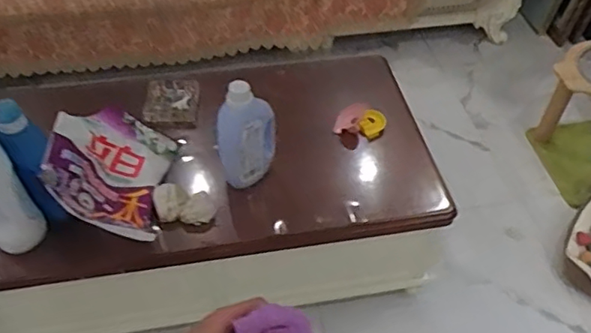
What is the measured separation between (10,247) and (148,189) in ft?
1.07

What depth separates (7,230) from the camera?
1.25 meters

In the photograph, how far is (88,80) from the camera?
2.40 m

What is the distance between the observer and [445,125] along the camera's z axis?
2.20 m

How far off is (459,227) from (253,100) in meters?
0.95

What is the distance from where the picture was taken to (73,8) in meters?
2.16

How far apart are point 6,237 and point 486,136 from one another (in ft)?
5.67

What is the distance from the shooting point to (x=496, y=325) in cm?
162.6

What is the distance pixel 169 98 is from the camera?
1.65 m

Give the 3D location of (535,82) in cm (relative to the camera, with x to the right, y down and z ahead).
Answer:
(94.3, -32.8, 221.7)

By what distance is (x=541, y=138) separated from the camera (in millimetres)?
2146

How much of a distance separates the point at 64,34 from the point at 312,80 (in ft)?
3.62

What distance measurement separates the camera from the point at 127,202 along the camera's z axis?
1.35 meters

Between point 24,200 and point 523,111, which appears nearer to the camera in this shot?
point 24,200

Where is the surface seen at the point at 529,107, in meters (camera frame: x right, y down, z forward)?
(0.924, -0.233, 2.235)

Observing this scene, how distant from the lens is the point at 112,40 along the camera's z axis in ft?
7.28

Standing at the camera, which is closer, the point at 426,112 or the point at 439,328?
the point at 439,328

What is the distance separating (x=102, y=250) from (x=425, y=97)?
147.1 cm

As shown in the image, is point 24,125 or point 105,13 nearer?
point 24,125

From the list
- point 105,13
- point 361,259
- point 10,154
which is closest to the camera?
point 10,154

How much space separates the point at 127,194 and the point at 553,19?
6.576 ft

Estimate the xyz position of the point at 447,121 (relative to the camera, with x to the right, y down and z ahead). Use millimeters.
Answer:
(598, -176, 2225)

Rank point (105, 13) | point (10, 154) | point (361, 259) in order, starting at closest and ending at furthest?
point (10, 154)
point (361, 259)
point (105, 13)
